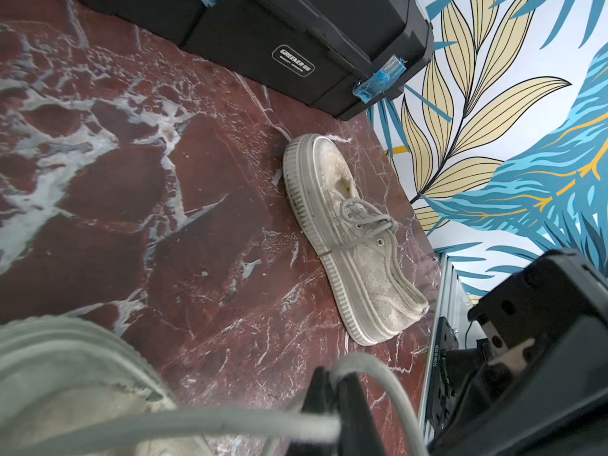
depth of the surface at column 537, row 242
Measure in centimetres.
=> 56.2
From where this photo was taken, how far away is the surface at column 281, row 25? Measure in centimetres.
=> 26.2
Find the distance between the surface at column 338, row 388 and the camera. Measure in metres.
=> 0.083
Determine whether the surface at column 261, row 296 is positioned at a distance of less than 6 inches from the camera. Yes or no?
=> No.
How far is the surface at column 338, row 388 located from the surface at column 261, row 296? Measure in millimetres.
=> 176
